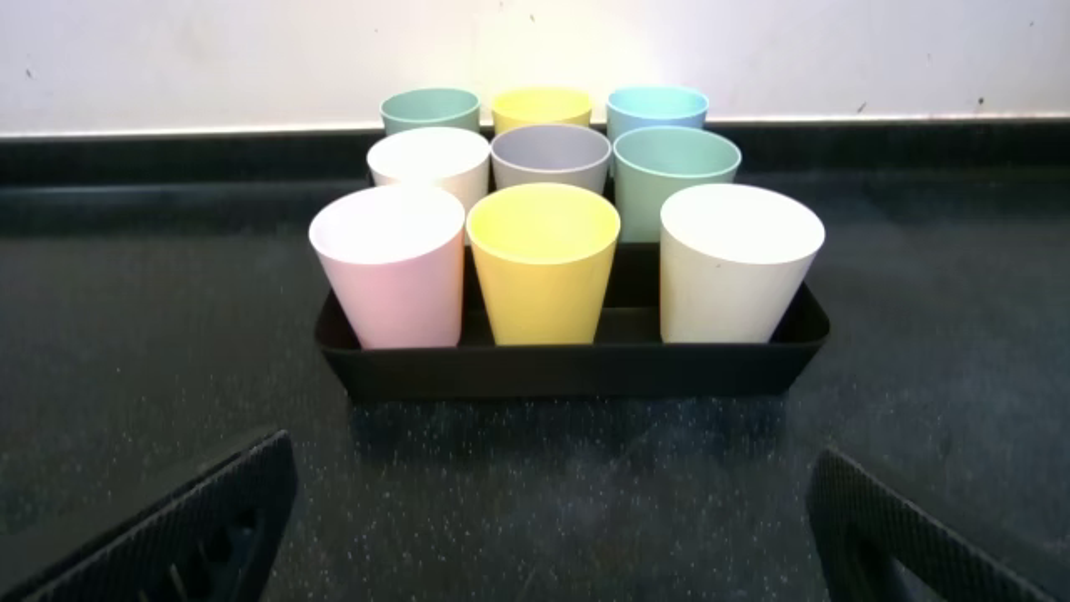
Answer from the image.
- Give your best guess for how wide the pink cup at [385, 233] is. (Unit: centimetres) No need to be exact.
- 6 centimetres
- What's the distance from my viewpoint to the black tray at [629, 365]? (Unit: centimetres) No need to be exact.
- 28 centimetres
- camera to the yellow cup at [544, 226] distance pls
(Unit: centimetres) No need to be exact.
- 30 centimetres
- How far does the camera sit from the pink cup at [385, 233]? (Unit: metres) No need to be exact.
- 0.29 metres
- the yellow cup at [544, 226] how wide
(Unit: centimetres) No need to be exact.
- 6 centimetres
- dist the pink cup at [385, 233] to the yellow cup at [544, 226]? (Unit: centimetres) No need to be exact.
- 9 centimetres
